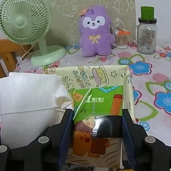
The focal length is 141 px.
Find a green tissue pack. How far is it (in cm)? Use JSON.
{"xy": [98, 120], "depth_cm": 10.5}
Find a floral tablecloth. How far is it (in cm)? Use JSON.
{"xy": [168, 99], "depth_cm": 32.7}
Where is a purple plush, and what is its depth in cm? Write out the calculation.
Location: (95, 30)
Edge pixels: (79, 32), (110, 29)
Apparent size = √((110 − 79)² + (32 − 29)²) = 31 px
Physical size ≈ 12.7 cm
Depth = focal length × physical size ÷ apparent size = 141 × 12.7 ÷ 31 = 57.8 cm
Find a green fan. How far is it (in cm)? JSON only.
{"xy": [24, 24], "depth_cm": 41.5}
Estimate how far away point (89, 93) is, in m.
0.122
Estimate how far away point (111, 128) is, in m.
0.100
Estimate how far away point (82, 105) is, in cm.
11.6
